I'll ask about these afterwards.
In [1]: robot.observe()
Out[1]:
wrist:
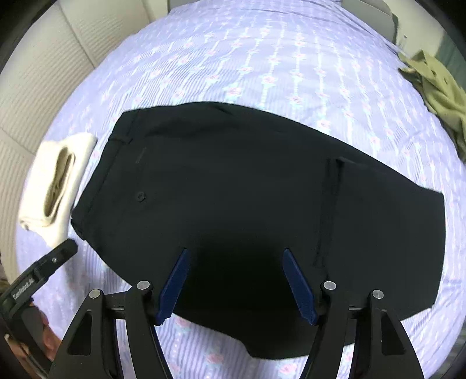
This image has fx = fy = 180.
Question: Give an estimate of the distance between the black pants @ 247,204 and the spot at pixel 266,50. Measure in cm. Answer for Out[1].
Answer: around 37 centimetres

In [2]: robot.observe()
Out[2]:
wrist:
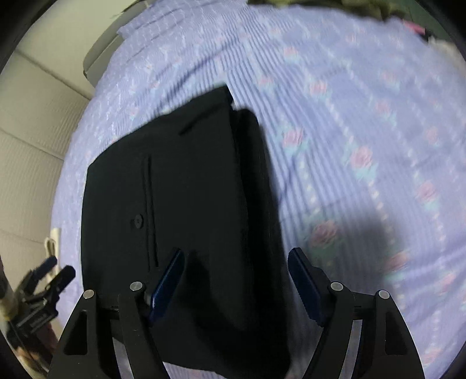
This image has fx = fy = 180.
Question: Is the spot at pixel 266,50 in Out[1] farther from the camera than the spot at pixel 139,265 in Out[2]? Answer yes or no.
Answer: yes

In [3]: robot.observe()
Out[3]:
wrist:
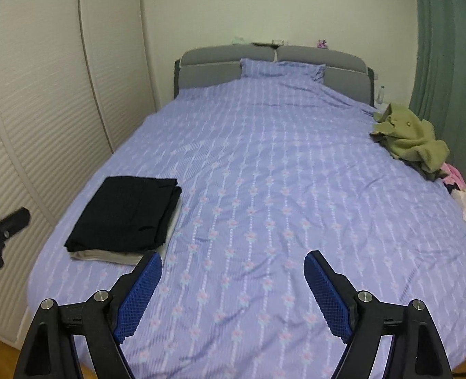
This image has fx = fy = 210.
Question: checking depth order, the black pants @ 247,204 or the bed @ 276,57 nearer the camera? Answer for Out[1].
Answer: the black pants

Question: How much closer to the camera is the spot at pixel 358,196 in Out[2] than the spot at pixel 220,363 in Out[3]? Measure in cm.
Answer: 21 centimetres

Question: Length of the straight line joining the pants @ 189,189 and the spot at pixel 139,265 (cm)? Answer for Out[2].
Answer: around 9 centimetres

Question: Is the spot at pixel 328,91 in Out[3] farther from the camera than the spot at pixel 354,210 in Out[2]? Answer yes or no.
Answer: yes

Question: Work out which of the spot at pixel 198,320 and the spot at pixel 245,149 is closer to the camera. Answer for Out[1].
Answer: the spot at pixel 198,320

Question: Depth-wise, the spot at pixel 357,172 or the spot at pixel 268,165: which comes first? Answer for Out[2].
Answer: the spot at pixel 357,172

